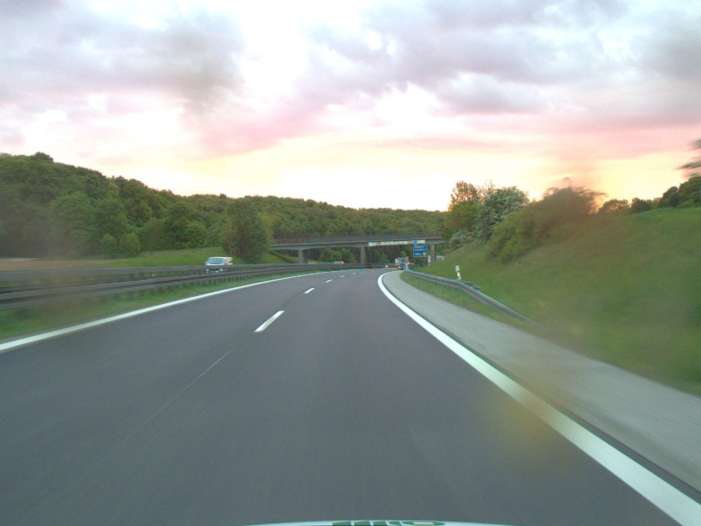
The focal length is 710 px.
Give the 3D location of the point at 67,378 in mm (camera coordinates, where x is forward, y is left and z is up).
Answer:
(8994, 3590, -1390)

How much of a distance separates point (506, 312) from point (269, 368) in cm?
1043

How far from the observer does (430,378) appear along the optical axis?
9480 millimetres

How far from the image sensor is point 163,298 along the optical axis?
24325 millimetres

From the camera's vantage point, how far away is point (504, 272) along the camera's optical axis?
127 feet

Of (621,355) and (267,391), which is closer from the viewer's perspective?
(267,391)

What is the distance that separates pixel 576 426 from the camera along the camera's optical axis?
22.2 feet

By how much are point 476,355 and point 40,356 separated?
693cm

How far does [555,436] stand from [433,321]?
11360 millimetres

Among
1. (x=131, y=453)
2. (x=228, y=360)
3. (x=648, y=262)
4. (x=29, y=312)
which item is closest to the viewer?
(x=131, y=453)

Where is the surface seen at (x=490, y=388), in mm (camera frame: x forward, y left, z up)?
(8784, -1730, -1477)

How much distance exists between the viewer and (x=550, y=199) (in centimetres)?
4398

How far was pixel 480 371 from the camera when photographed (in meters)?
10.1

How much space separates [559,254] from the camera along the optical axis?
34632 mm

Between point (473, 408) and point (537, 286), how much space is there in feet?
66.6

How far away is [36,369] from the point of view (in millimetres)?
9701

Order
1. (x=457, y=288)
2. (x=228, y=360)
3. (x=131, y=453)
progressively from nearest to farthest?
1. (x=131, y=453)
2. (x=228, y=360)
3. (x=457, y=288)

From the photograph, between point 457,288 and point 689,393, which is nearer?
point 689,393

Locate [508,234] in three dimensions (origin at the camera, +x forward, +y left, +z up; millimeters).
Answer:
(48374, -10791, 1874)

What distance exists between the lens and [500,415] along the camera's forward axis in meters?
7.14

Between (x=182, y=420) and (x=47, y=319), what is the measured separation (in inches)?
410

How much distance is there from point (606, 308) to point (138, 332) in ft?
36.5

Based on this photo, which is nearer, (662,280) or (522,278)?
(662,280)
